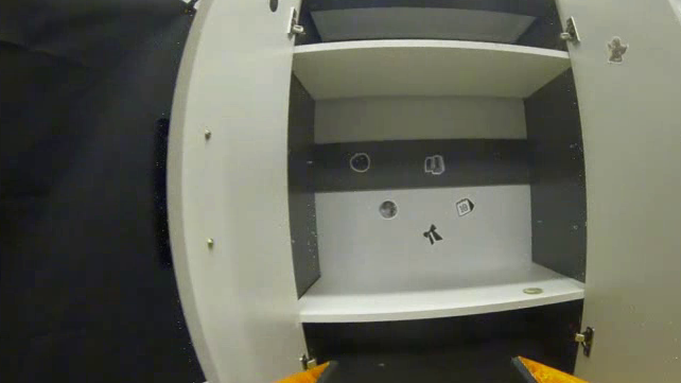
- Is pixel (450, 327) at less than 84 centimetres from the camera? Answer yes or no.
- Yes.
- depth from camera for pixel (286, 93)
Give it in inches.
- I'd estimate 18.6 inches.
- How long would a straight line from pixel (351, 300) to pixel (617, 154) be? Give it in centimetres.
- Roughly 46.4 centimetres in a straight line.
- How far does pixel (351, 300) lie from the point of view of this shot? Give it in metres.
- Its depth is about 0.504 metres.
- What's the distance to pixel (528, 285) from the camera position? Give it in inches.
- I'd say 19.1 inches.
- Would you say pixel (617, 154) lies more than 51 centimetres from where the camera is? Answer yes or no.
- No.
